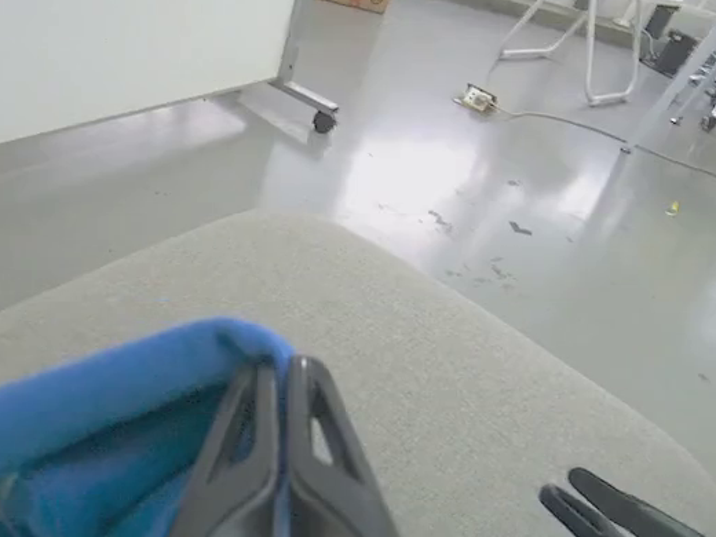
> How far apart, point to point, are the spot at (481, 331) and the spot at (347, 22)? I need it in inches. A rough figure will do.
89 in
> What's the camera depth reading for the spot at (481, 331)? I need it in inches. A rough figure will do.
25 in
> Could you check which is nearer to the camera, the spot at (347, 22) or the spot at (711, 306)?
The spot at (711, 306)
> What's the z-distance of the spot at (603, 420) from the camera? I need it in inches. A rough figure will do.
23 in
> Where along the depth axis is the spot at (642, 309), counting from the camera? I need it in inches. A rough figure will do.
61 in
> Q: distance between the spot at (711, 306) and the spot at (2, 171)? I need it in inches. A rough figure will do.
62 in
